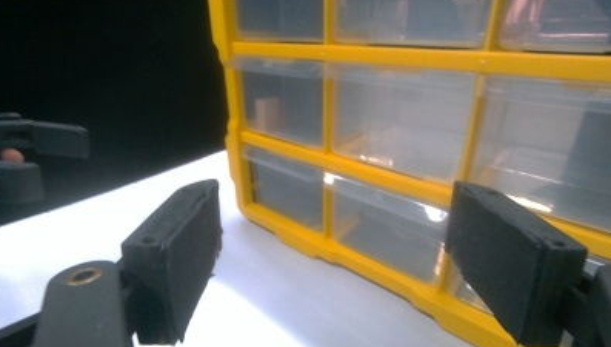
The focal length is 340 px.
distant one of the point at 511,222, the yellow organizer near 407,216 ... The yellow organizer near 407,216.
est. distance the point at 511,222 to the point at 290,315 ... 10.0 in.
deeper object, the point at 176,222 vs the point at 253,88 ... The point at 253,88.
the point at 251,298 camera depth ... 12.3 in.
